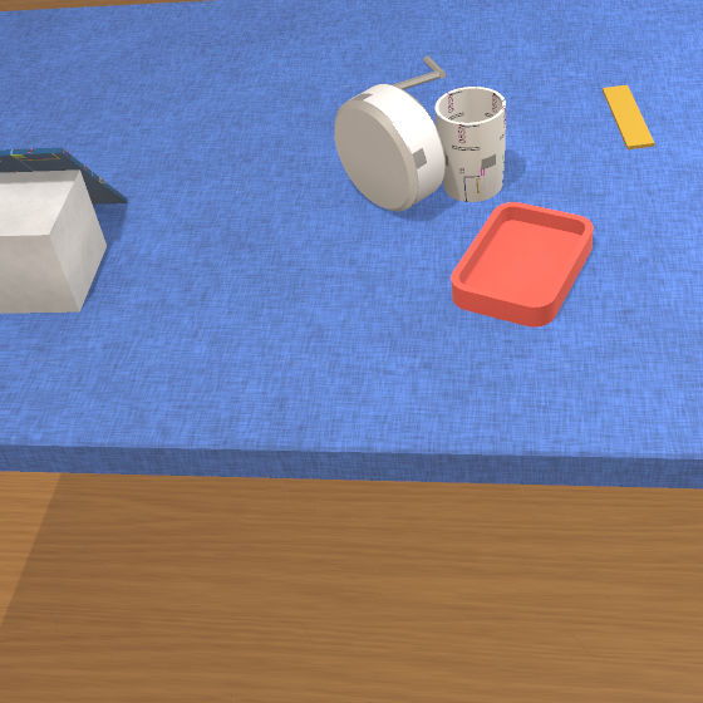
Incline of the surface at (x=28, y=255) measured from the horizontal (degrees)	90 deg
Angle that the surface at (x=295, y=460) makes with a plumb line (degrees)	0 deg
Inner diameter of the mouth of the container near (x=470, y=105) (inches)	1.7 inches
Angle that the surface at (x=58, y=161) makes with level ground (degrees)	53 deg
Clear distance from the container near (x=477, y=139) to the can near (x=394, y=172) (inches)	0.3 inches
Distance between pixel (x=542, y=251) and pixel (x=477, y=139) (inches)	3.5 inches
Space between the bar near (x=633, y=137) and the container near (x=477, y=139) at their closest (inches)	3.8 inches
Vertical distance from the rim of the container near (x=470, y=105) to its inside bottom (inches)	2.5 inches
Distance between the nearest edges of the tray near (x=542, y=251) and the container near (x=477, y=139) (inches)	1.1 inches
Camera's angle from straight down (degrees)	46 deg
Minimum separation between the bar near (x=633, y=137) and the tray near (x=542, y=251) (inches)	4.2 inches
